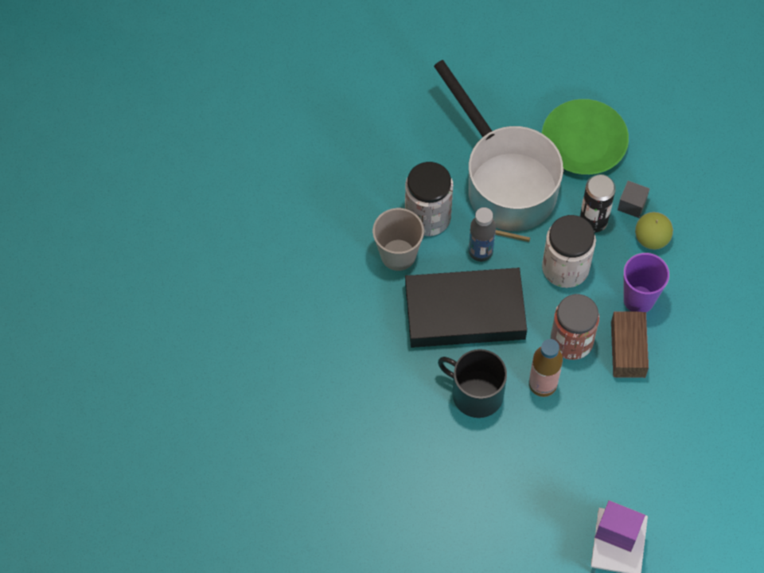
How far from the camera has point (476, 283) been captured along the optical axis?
312.0 cm

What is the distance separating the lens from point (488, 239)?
3111 millimetres

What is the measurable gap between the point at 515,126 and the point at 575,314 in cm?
40.2

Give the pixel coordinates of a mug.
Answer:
(477, 382)

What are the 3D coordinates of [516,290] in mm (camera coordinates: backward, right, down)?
(-3114, 241, 8)

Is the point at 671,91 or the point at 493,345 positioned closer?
the point at 493,345

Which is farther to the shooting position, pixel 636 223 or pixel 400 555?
pixel 636 223

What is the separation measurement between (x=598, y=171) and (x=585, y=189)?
0.448ft

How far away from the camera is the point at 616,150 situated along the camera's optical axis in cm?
326.8

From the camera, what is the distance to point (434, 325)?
308.7 centimetres

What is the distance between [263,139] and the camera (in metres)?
3.300

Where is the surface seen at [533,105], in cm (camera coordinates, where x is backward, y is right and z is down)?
(-332.6, 28.9, -34.5)

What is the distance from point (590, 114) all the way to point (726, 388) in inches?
23.40

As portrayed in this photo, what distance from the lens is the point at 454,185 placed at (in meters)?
3.254

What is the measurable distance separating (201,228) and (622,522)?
3.131ft

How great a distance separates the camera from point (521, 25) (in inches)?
134.02

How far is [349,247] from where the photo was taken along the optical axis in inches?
126.00

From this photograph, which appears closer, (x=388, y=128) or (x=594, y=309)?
(x=594, y=309)
